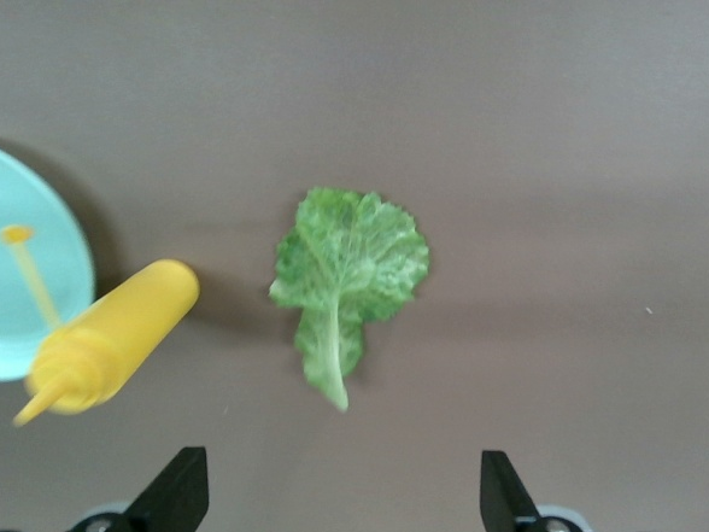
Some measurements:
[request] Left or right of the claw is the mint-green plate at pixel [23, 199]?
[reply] Left
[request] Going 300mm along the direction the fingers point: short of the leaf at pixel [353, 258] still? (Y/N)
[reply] N
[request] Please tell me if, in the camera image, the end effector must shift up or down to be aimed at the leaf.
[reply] Up
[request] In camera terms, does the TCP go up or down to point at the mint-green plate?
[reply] Up
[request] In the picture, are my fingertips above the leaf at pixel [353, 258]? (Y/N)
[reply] N
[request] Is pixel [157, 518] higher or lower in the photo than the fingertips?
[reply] Lower
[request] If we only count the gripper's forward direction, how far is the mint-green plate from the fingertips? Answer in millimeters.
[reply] Approx. 205mm
